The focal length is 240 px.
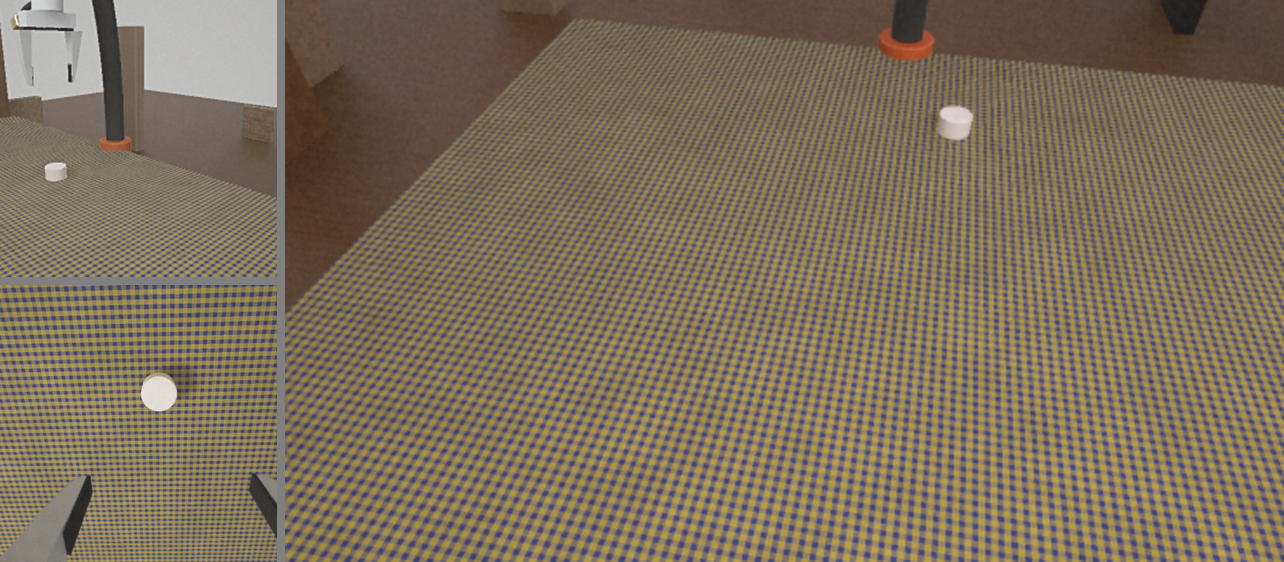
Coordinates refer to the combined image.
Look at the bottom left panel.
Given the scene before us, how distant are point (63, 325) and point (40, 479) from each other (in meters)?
0.239

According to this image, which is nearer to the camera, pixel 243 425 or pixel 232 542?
pixel 243 425

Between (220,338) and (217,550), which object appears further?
(217,550)

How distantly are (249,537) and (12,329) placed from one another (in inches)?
19.26

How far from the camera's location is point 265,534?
40.5cm

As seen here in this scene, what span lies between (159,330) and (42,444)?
0.236 m

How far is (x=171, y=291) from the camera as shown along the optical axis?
0.902ft

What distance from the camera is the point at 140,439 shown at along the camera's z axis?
350mm

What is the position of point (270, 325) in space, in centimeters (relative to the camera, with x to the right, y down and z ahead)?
(16.2, -12.1, 27.9)

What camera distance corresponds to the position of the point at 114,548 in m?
0.439

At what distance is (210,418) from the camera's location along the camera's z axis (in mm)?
330

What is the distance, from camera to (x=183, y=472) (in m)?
0.367

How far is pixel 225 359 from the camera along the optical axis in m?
0.299

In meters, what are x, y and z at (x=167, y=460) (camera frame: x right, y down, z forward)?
(0.044, 0.057, 0.361)

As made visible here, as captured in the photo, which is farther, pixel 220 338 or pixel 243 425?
pixel 243 425

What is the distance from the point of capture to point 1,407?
34.7cm

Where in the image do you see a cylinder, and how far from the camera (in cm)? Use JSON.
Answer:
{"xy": [159, 392], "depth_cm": 29.4}

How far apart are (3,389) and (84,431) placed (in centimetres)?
12.1
